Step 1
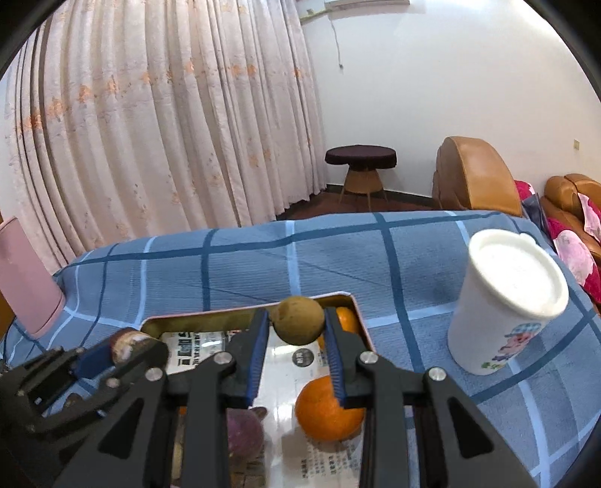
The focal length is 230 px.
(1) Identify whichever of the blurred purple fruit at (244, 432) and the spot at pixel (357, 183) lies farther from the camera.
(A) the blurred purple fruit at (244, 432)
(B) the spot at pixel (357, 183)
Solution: (B) the spot at pixel (357, 183)
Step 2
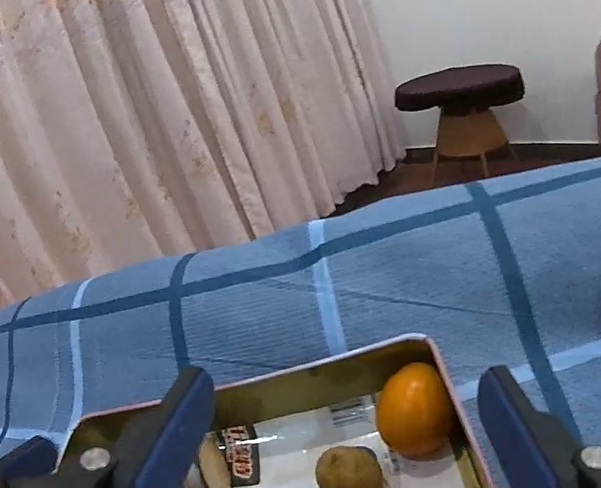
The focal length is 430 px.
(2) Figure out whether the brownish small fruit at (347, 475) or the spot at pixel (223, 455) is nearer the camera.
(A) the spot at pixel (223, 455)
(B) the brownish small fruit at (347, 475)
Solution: (B) the brownish small fruit at (347, 475)
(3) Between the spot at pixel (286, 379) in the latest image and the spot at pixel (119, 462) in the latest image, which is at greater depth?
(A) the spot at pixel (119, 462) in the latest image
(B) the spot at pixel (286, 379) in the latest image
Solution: (B) the spot at pixel (286, 379) in the latest image
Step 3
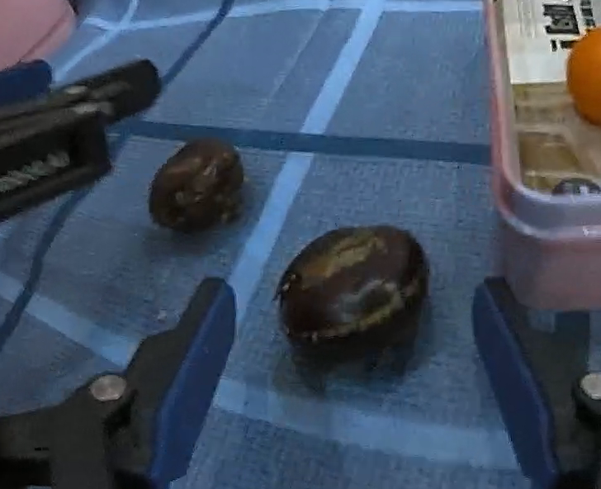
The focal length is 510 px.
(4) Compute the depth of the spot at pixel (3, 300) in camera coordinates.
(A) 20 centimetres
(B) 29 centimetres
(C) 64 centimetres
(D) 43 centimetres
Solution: (A) 20 centimetres
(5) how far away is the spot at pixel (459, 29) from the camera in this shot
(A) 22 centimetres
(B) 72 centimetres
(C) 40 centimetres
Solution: (A) 22 centimetres
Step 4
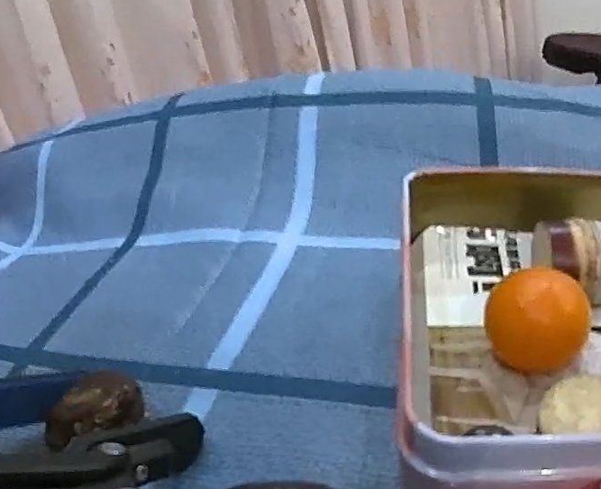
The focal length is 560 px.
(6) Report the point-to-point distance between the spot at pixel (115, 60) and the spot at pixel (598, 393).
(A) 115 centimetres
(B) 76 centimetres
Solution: (A) 115 centimetres
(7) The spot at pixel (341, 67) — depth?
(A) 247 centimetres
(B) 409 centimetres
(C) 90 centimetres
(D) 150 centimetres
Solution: (D) 150 centimetres
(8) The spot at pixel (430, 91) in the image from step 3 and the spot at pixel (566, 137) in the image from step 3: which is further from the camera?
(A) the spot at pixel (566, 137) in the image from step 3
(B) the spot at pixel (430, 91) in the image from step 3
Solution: (B) the spot at pixel (430, 91) in the image from step 3
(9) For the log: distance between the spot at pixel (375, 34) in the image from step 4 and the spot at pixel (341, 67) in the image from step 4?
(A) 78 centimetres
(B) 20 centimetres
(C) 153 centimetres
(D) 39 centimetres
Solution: (B) 20 centimetres
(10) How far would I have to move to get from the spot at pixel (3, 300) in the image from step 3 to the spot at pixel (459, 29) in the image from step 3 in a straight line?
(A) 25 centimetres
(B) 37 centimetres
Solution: (A) 25 centimetres
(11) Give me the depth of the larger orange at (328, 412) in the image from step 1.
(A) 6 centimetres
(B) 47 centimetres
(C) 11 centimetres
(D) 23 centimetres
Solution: (C) 11 centimetres
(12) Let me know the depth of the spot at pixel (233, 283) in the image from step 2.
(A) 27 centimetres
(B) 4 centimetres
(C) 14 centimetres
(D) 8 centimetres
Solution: (A) 27 centimetres
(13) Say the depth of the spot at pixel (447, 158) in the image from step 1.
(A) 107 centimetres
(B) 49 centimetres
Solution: (A) 107 centimetres
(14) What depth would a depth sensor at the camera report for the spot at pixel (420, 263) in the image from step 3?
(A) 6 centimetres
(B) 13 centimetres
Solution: (B) 13 centimetres
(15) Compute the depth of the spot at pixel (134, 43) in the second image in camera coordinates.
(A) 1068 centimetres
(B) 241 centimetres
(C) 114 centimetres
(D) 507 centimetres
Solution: (C) 114 centimetres
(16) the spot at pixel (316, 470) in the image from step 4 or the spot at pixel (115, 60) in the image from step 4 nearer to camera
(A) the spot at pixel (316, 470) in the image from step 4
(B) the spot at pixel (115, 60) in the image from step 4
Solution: (A) the spot at pixel (316, 470) in the image from step 4
